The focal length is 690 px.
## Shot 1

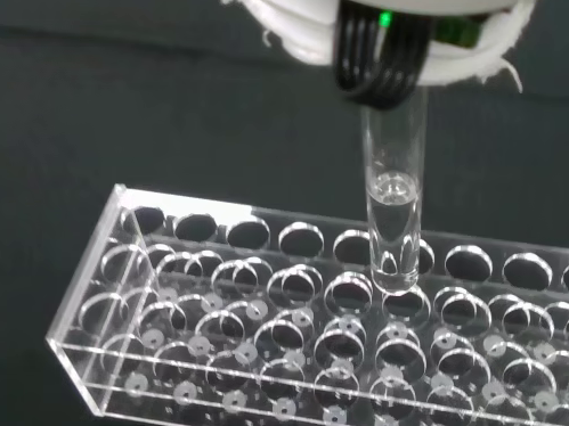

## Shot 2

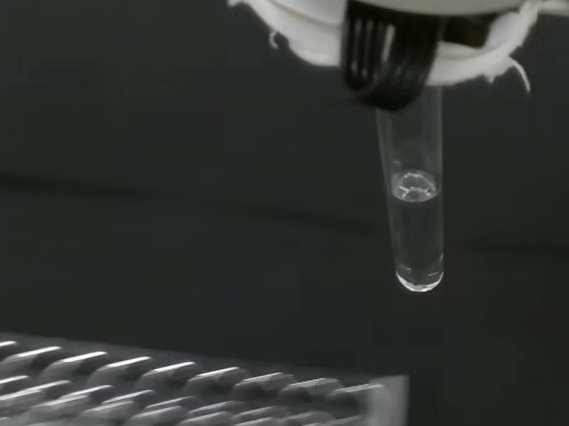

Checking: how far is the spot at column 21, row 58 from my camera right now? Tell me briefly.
Looks like 644 millimeters.
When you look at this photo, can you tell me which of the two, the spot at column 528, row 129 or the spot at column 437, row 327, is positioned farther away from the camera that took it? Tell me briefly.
The spot at column 528, row 129, I'd say.
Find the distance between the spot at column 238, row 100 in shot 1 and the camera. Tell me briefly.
Roughly 453 millimeters.
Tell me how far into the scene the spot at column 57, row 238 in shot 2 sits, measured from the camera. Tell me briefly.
Looks like 500 millimeters.
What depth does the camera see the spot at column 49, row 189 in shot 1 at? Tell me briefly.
Depth: 412 millimeters.
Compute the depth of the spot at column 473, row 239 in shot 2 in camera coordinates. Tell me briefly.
Approximately 522 millimeters.
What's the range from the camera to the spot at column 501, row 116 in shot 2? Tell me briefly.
The depth is 627 millimeters.
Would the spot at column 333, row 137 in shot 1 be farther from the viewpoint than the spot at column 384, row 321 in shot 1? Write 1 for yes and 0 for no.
1
